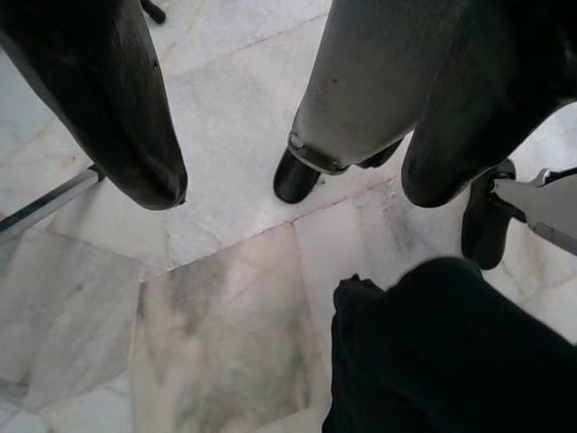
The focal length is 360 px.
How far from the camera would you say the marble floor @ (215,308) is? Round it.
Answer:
60 centimetres
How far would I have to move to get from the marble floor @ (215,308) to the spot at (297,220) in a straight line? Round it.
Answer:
20 centimetres
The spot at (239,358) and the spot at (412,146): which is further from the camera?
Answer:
the spot at (239,358)
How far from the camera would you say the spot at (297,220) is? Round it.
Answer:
60 centimetres
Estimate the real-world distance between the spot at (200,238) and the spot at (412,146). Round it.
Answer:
54 centimetres
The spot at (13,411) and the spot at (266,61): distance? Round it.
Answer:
72 centimetres
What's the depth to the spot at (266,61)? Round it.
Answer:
61 centimetres
